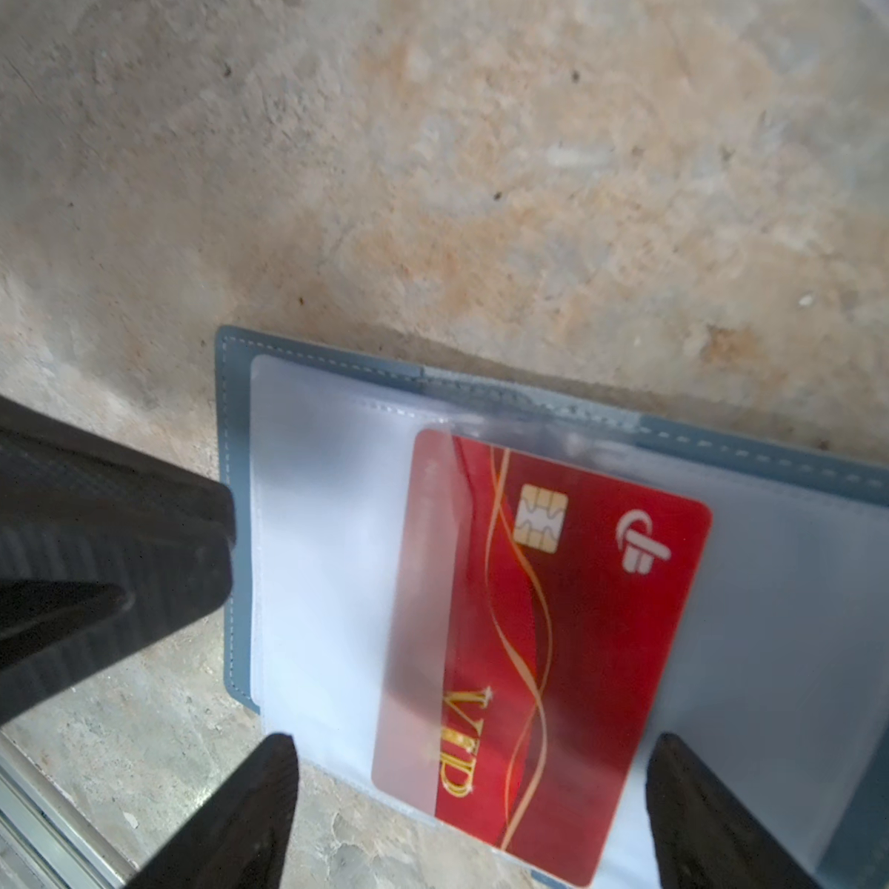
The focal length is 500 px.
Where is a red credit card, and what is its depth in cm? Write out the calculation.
Location: (564, 550)
Edge pixels: (394, 620), (654, 698)
Apparent size = √((654 - 394)² + (698 - 620)²) = 271 px
True size ≈ 5.5 cm
Depth = focal length · true size / apparent size = 500 · 5.5 / 271 = 10.1 cm
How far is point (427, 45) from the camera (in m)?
0.095
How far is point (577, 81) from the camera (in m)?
0.086
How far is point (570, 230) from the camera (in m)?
0.091
